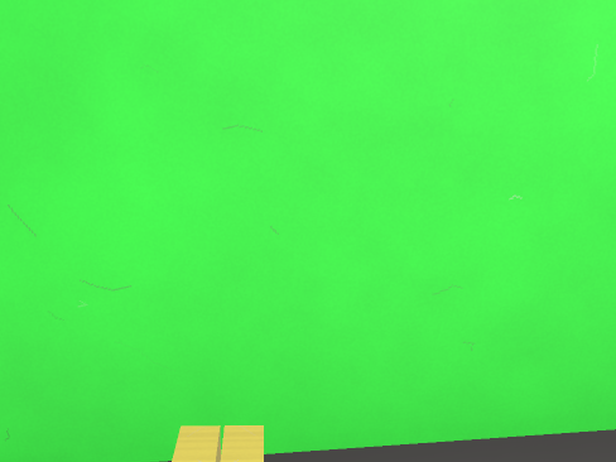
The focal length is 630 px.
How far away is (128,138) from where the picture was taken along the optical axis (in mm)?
156

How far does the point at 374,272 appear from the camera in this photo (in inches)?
6.59

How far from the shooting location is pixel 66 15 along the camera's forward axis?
148 millimetres

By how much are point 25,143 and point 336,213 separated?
8.1 centimetres

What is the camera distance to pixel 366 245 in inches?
6.53

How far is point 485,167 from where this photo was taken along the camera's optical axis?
163 millimetres

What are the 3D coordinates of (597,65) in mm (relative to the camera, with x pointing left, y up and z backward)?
(-72, 41, -159)

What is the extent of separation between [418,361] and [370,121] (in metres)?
0.067

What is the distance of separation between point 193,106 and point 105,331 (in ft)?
0.213

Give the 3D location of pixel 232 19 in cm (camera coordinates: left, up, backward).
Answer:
(1.8, 5.1, -15.1)

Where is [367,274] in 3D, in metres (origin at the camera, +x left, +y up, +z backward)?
(-0.016, -0.012, -0.168)

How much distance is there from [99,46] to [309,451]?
0.400ft

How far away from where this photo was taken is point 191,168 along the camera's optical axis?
0.158 meters

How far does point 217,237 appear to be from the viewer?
0.534 feet

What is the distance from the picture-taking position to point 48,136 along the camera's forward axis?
0.154 meters

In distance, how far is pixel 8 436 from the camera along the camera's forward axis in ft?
0.562

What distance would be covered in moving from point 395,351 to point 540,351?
1.58 inches
